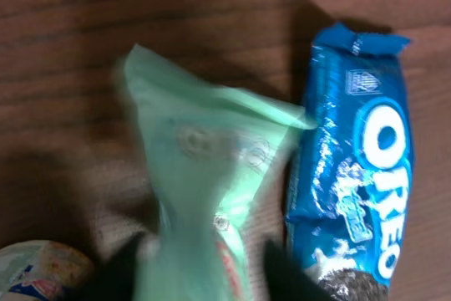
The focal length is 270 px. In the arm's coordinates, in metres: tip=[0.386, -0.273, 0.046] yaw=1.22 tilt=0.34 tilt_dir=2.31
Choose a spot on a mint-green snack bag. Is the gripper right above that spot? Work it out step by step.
Mint-green snack bag: pixel (205, 159)
Going straight down, the gripper lands at: (184, 210)
Error right in the image ≈ 0.010 m
Error up in the image ≈ 0.024 m
Image right, in the arm's axes = (cos(yaw), sin(yaw)) = (cos(1.22), sin(1.22)) = (0.344, 0.939)
Image up, in the arm's axes = (-sin(yaw), cos(yaw)) = (-0.939, 0.344)
Move = error right × image right + error up × image up = 0.010 × (0.344, 0.939) + 0.024 × (-0.939, 0.344) = (-0.019, 0.018) m
Target = tip + move = (0.386, -0.273) + (-0.019, 0.018) = (0.367, -0.255) m
Length of the move = √((-0.019)² + 0.018²) = 0.026 m
Lined up (within 0.02 m)? 0.026 ≥ 0.02, so no
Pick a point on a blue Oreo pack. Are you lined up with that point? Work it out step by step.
Blue Oreo pack: pixel (363, 167)
Going straight down, the gripper lands at: (184, 210)
Error right in the image ≈ 0.084 m
Error up in the image ≈ 0.021 m
Image right, in the arm's axes = (cos(yaw), sin(yaw)) = (cos(1.22), sin(1.22)) = (0.344, 0.939)
Image up, in the arm's axes = (-sin(yaw), cos(yaw)) = (-0.939, 0.344)
Move = error right × image right + error up × image up = 0.084 × (0.344, 0.939) + 0.021 × (-0.939, 0.344) = (0.009, 0.086) m
Target = tip + move = (0.386, -0.273) + (0.009, 0.086) = (0.395, -0.187) m
Length of the move = √(0.009² + 0.086²) = 0.086 m
Lined up (within 0.02 m)? 0.086 ≥ 0.02, so no
